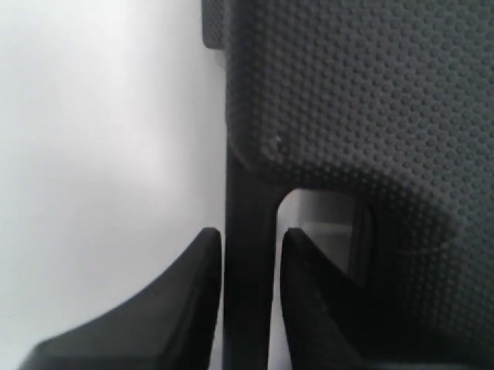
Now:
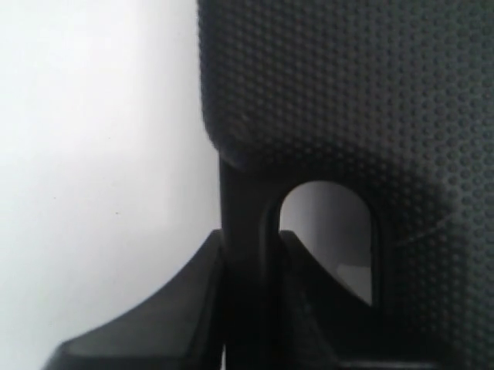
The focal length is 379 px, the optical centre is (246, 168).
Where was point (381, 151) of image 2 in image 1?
moved
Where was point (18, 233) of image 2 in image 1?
out of view
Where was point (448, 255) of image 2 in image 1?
moved
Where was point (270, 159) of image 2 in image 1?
moved
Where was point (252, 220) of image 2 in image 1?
moved
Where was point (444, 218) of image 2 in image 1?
moved
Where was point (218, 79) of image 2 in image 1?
moved
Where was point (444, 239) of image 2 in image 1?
moved
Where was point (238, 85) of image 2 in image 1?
moved
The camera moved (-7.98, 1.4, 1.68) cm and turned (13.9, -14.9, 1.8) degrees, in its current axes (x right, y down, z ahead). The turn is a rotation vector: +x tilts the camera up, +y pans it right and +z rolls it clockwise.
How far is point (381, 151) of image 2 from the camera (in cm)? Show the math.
Same point in image 1: it moved, so can't triangulate
Depth ≈ 7.0 cm
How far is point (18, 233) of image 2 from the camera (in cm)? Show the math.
Same point in image 1: out of view, so can't triangulate
Depth ≈ 17.9 cm
